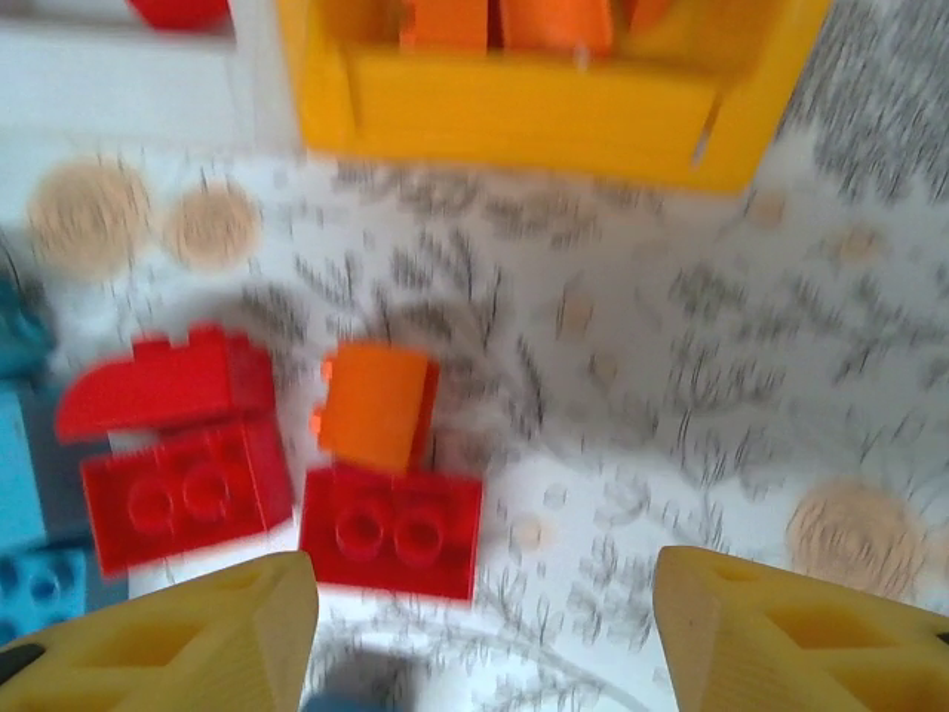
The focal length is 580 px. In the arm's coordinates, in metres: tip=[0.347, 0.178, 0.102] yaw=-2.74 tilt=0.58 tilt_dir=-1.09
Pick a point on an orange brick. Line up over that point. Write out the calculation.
Orange brick: at (378, 405)
Going straight down, the gripper lands at: (497, 512)
Gap right in the image ≈ -0.029 m
Gap up in the image ≈ 0.031 m
Image right, in the arm's axes = (cos(yaw), sin(yaw)) = (cos(-2.74), sin(-2.74)) = (-0.920, -0.391)
Image up, in the arm's axes = (-sin(yaw), cos(yaw)) = (0.391, -0.920)
Move = gap right · image right + gap up · image up = -0.029 · (-0.920, -0.391) + 0.031 · (0.391, -0.920) = (0.039, -0.017) m
Target = tip + move = (0.347, 0.178) + (0.039, -0.017) = (0.386, 0.161) m
Distance to move = √(0.039² + (-0.017)²) = 0.043 m
Lined up before moving (within 0.02 m)? 0.043 ≥ 0.02, so no
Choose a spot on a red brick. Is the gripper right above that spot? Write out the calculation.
Red brick: at (393, 531)
Going straight down, the gripper lands at: (497, 512)
Gap right in the image ≈ -0.027 m
Gap up in the image ≈ -0.003 m
Image right, in the arm's axes = (cos(yaw), sin(yaw)) = (cos(-2.74), sin(-2.74)) = (-0.920, -0.391)
Image up, in the arm's axes = (-sin(yaw), cos(yaw)) = (0.391, -0.920)
Move = gap right · image right + gap up · image up = -0.027 · (-0.920, -0.391) + (-0.003) · (0.391, -0.920) = (0.024, 0.013) m
Target = tip + move = (0.347, 0.178) + (0.024, 0.013) = (0.371, 0.191) m
Distance to move = √(0.024² + 0.013²) = 0.027 m
Lined up (within 0.02 m)? 0.027 ≥ 0.02, so no
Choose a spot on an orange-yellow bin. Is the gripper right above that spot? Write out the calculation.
Orange-yellow bin: at (534, 111)
Going straight down, the gripper lands at: (497, 512)
Gap right in the image ≈ 0.013 m
Gap up in the image ≈ 0.103 m
Image right, in the arm's axes = (cos(yaw), sin(yaw)) = (cos(-2.74), sin(-2.74)) = (-0.920, -0.391)
Image up, in the arm's axes = (-sin(yaw), cos(yaw)) = (0.391, -0.920)
Move = gap right · image right + gap up · image up = 0.013 · (-0.920, -0.391) + 0.103 · (0.391, -0.920) = (0.028, -0.100) m
Target = tip + move = (0.347, 0.178) + (0.028, -0.100) = (0.375, 0.078) m
Distance to move = √(0.028² + (-0.100)²) = 0.104 m
Lined up (within 0.02 m)? 0.104 ≥ 0.02, so no
